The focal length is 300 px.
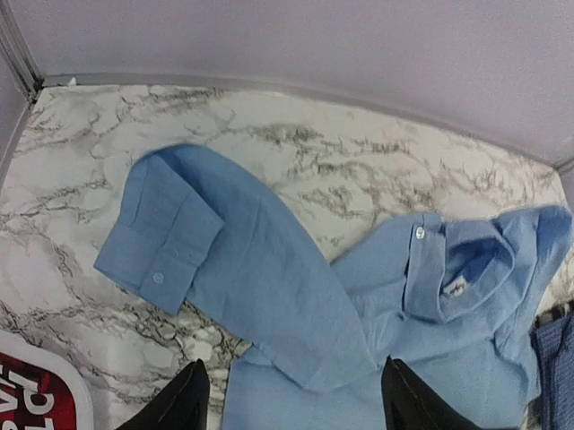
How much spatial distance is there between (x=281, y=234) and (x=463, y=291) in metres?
0.222

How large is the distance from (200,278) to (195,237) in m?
0.041

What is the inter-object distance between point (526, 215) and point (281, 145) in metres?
0.324

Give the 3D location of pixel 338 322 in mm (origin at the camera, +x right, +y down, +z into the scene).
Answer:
(42, 93, 265)

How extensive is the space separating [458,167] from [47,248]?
0.602m

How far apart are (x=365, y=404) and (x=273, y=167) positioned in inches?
11.84

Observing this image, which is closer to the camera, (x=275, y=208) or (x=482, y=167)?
(x=275, y=208)

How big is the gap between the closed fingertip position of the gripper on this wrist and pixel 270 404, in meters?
0.223

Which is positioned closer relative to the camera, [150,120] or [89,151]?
[89,151]

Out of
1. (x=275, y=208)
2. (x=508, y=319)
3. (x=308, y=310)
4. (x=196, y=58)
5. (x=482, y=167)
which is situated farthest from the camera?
(x=482, y=167)

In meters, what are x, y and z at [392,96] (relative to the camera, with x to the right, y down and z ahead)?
(0.162, -0.203, 0.445)

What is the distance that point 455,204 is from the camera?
421 millimetres

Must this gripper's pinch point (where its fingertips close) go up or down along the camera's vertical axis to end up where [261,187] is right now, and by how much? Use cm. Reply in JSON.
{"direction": "up", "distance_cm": 8.7}

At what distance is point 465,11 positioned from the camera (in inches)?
10.88

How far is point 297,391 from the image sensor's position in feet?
0.919

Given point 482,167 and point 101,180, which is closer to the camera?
point 101,180

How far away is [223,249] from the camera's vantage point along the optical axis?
29.5 cm

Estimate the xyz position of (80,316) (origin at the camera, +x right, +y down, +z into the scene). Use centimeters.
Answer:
(-22.3, 10.0, 25.3)

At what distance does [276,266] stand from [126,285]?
0.157 m

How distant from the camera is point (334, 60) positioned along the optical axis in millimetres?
382

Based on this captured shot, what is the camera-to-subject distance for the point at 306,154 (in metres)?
0.384

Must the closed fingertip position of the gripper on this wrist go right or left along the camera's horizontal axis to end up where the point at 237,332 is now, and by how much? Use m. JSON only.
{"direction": "left", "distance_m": 0.055}

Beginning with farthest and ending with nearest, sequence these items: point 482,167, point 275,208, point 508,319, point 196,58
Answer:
point 482,167
point 196,58
point 508,319
point 275,208

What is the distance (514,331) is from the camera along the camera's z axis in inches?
13.08

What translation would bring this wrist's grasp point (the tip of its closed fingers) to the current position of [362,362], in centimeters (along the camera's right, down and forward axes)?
(6.5, 8.1, 16.7)

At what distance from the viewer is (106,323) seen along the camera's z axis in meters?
0.259

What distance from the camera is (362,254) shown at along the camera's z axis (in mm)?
320
